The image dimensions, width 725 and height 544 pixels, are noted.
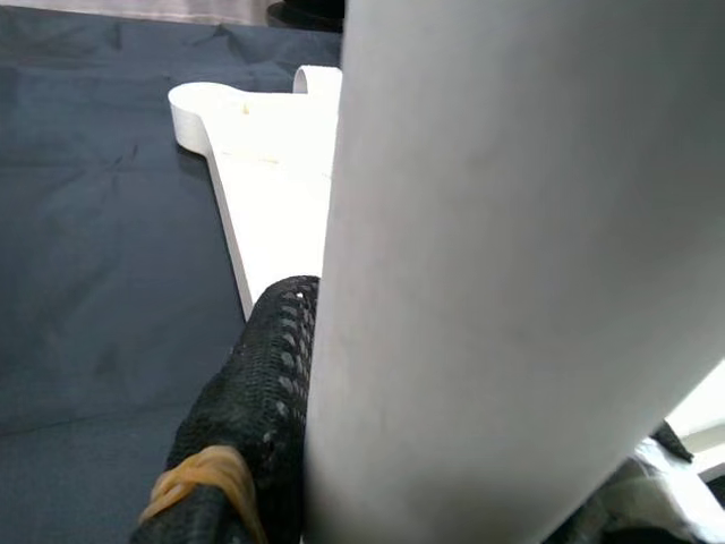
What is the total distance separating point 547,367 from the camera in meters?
0.063

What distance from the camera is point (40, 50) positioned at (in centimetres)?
40.4

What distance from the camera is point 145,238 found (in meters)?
0.261

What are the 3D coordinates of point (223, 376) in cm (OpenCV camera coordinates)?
(-2.1, 1.6, 6.8)

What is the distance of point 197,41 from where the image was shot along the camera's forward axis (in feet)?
1.601

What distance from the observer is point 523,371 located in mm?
56

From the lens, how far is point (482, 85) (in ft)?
0.158

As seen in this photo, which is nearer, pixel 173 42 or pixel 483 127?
pixel 483 127

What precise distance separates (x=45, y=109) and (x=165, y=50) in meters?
0.159

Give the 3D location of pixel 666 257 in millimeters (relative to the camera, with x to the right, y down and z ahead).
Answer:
(41, -1, 62)

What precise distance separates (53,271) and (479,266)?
0.248 metres

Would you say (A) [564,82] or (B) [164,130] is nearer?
(A) [564,82]

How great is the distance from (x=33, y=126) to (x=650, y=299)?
39.0 cm

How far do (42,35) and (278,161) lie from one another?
30.9 cm

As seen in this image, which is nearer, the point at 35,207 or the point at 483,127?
the point at 483,127

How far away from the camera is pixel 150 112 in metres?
0.362

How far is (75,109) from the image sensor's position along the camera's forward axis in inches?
13.60

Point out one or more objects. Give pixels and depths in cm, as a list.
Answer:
- leg (509, 228): 5.3 cm
